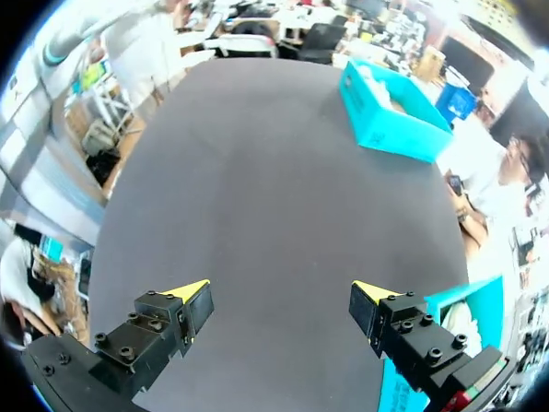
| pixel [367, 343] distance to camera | 0.260 m |
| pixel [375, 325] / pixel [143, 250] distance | 0.402 m |
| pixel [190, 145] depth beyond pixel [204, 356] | 0.204 m |
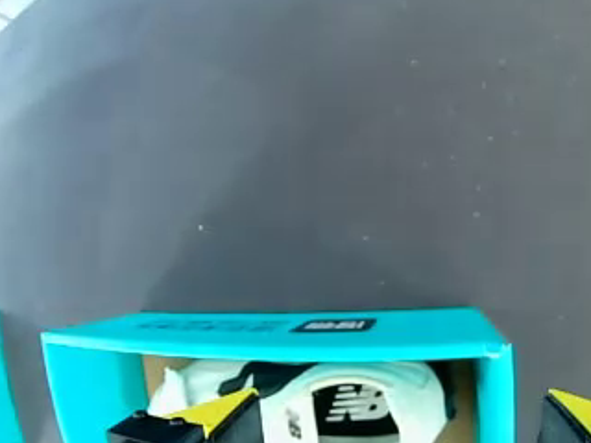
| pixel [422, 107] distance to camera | 0.334 m |
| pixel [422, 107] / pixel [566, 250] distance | 0.185 m |
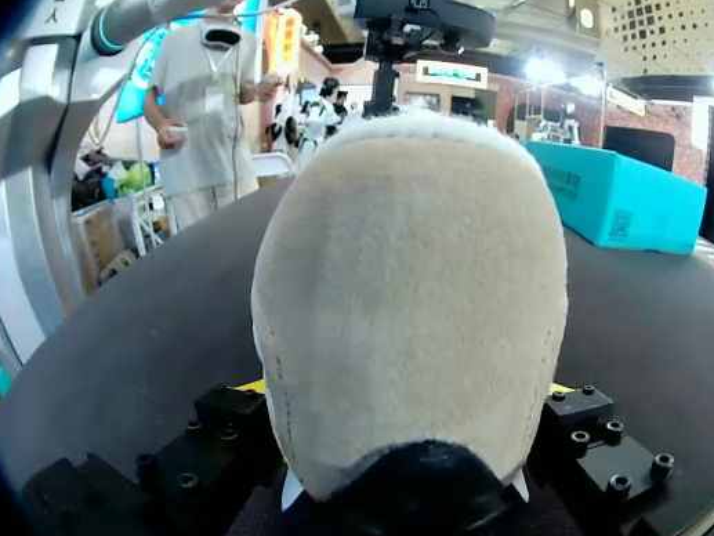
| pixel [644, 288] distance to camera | 0.201 m |
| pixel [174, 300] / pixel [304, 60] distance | 6.270 m |
